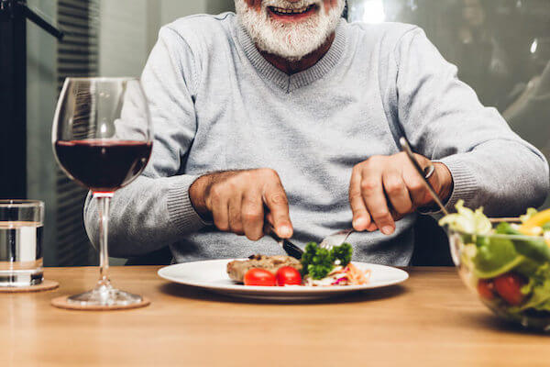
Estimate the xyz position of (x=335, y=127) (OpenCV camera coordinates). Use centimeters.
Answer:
(15, -14, 171)

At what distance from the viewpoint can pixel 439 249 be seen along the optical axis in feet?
5.41

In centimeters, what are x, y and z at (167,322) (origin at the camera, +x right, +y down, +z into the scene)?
(-12, 15, 75)

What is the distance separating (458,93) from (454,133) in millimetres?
155

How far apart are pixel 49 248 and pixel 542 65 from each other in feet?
6.97

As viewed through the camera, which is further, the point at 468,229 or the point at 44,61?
the point at 44,61

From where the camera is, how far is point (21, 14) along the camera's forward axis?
2449 millimetres

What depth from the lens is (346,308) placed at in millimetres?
831

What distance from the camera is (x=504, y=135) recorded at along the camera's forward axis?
1567 millimetres

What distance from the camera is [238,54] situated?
5.88 feet

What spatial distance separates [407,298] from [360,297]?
0.20 ft

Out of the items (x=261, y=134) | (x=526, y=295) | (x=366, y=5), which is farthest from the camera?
(x=366, y=5)

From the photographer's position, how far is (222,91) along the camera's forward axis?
5.72ft

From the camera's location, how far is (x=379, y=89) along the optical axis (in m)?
1.76

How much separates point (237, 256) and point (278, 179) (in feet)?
1.84

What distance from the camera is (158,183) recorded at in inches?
54.6

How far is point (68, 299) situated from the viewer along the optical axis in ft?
2.77

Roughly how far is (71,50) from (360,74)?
152 centimetres

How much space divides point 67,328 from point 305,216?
994mm

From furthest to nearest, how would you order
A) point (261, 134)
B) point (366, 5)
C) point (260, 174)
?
point (366, 5) → point (261, 134) → point (260, 174)

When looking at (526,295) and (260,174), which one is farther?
(260,174)

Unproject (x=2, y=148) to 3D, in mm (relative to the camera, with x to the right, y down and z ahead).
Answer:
(-1030, -133, 2580)

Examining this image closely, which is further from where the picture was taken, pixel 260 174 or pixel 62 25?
pixel 62 25
